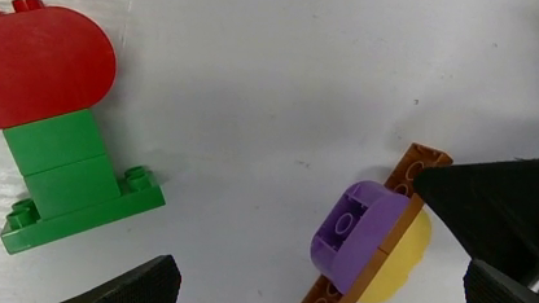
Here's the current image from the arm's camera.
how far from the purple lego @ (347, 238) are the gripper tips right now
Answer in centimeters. Roughly 12 centimeters
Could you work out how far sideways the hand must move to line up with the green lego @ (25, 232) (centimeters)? Left by 12 centimeters
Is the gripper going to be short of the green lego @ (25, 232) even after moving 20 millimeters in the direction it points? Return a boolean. True
